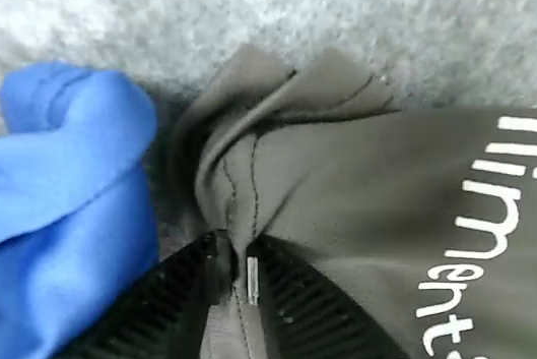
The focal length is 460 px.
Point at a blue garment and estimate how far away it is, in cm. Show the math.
Position in the image: (51, 174)
Edges: (48, 64), (48, 356)
Apparent size = 356 - 64 = 292 px
Real size ≈ 5.6 cm
Depth = focal length × real size / apparent size = 460 × 5.6 / 292 = 8.8 cm
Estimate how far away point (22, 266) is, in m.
0.09
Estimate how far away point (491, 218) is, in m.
0.11
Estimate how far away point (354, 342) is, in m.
0.09
